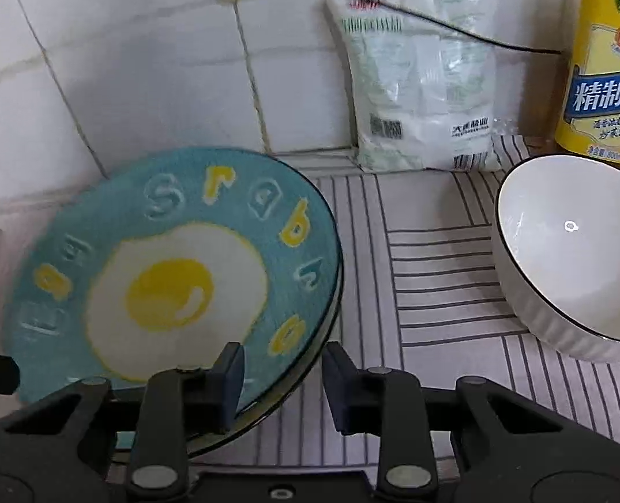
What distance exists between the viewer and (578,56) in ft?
0.674

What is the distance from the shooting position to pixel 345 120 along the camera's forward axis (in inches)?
12.50

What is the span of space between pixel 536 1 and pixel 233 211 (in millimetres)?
259

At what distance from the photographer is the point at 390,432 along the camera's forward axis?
2.77 inches

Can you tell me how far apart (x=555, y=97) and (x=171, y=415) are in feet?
1.067

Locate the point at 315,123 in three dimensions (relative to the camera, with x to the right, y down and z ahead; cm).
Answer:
(0.5, -9.8, 31.9)

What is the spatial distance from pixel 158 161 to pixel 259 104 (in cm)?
8.7

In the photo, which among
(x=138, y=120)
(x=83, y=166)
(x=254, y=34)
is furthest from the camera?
(x=83, y=166)

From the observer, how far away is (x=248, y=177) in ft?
0.859

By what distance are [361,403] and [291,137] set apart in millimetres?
266

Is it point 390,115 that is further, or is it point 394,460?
point 390,115

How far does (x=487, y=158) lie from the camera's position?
0.277m

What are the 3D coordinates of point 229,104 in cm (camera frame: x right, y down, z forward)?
(-5.9, -11.0, 30.4)

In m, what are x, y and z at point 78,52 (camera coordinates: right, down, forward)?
(-0.167, -0.148, 0.257)

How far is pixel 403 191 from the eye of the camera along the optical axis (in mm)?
286

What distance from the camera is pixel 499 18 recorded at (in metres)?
0.245

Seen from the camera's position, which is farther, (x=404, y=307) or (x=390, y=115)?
(x=390, y=115)

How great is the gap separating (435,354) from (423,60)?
16.4 cm

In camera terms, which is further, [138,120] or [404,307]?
[138,120]

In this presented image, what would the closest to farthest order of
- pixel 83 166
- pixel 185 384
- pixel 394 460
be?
pixel 394 460
pixel 185 384
pixel 83 166

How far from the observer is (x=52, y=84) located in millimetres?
274

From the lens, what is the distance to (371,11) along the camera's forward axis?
219 mm

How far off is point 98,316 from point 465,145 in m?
0.252
